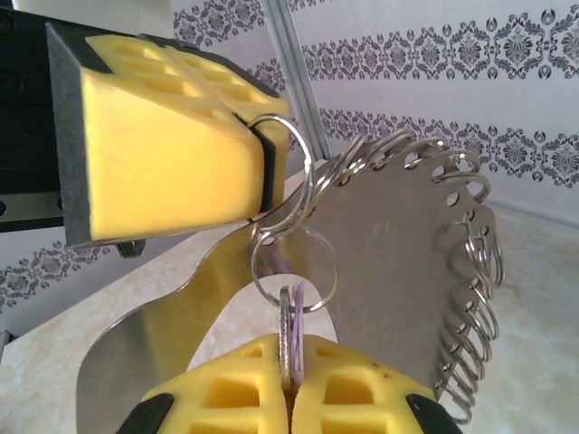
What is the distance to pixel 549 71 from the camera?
0.387m

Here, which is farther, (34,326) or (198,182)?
(34,326)

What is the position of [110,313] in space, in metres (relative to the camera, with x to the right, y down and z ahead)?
(-0.296, 0.153, 0.585)

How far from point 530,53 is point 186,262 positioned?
0.579 metres

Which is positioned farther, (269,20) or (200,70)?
(269,20)

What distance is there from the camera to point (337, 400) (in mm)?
73

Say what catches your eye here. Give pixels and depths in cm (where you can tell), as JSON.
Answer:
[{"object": "key", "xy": [286, 339], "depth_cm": 7.3}, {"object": "small ring", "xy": [254, 271]}, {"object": "keyring", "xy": [334, 278]}]

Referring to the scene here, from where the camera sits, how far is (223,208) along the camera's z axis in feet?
0.222

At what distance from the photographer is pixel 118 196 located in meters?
0.070

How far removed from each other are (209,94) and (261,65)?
0.721 meters

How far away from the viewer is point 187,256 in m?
0.657

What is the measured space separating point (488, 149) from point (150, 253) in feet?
2.077

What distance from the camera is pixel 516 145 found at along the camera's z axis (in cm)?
46.1

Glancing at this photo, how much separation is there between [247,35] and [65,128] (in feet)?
2.338

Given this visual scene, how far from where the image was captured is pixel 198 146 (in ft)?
0.214

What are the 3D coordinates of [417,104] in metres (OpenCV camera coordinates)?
(0.203, -0.185, 0.562)

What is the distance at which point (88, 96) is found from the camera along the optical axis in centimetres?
6.5

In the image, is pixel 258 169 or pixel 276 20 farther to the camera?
pixel 276 20
